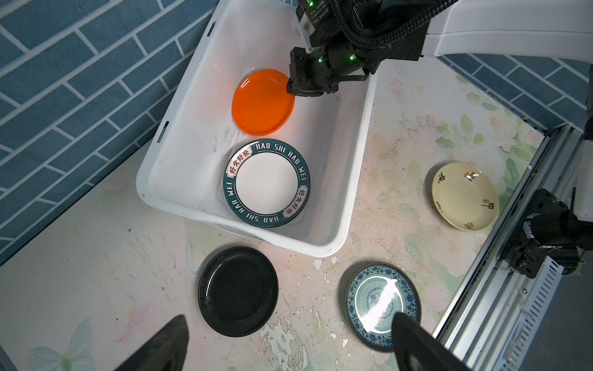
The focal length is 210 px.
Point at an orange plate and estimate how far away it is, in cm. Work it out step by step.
Pixel: (262, 101)
Endpoints: (252, 74), (272, 132)
Size in the image = sqrt((272 - 252)^2 + (132 - 74)^2) = 61 px
Actual size: about 13.1 cm
Depth = focal length * actual size / size in the image = 210 * 13.1 / 61 = 45.1 cm
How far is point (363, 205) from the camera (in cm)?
46.1
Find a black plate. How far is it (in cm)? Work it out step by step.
Pixel: (237, 290)
Endpoints: (198, 291), (278, 291)
Size in the image = 278 - 198 = 80 px
Actual size: about 14.9 cm
Depth = focal length * actual size / size in the image = 210 * 14.9 / 80 = 39.1 cm
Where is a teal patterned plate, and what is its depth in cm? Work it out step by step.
Pixel: (381, 292)
Endpoints: (354, 334), (406, 276)
Size in the image = sqrt((406 - 354)^2 + (334 - 276)^2) = 78 px
Actual size: about 14.8 cm
Depth = focal length * actual size / size in the image = 210 * 14.8 / 78 = 39.8 cm
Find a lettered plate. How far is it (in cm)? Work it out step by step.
Pixel: (266, 179)
Endpoints: (258, 140), (275, 226)
Size in the image = sqrt((275 - 258)^2 + (226 - 140)^2) = 88 px
Actual size: about 17.7 cm
Depth = focal length * actual size / size in the image = 210 * 17.7 / 88 = 42.2 cm
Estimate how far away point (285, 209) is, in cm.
42.3
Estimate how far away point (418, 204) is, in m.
0.47
